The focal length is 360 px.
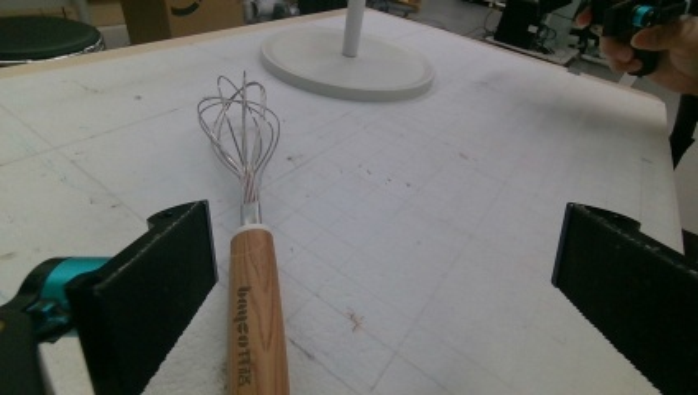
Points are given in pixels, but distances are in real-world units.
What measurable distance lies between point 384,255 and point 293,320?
0.214 ft

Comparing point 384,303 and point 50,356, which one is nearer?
point 50,356

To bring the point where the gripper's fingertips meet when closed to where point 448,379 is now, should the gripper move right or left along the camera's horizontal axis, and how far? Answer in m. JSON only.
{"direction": "right", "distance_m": 0.034}

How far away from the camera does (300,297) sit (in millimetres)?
178

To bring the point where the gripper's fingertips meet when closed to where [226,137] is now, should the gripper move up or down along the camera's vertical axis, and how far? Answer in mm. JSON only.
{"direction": "up", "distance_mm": 55}

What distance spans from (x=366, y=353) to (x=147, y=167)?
7.30 inches

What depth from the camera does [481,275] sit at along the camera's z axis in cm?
20.6

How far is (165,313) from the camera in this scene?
0.070 meters

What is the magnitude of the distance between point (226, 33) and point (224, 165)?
302 millimetres

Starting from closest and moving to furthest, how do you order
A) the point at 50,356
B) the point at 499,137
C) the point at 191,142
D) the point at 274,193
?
the point at 50,356 < the point at 274,193 < the point at 191,142 < the point at 499,137

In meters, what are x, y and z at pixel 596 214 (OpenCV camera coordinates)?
(0.056, 0.004, 0.081)

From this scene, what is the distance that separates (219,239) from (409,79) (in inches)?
11.51

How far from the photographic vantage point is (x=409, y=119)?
1.147ft

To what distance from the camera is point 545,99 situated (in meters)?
0.455

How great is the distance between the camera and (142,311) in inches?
2.50

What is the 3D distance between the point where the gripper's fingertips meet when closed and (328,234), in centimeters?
10.4

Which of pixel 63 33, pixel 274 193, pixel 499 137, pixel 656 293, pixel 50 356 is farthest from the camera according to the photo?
pixel 63 33

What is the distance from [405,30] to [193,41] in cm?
36.2

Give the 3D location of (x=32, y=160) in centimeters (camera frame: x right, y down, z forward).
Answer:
(-20.2, -2.4, 22.6)

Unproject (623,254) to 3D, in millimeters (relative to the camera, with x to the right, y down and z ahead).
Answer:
(56, 11, 72)

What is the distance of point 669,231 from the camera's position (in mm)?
271

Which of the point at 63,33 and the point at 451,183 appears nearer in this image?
the point at 451,183

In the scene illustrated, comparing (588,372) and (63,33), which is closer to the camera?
(588,372)

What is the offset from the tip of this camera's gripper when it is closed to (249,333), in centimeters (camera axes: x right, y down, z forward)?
(-4.8, 4.5, 2.4)

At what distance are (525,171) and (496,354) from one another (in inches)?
7.33

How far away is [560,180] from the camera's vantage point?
304 mm

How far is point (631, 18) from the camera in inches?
12.50
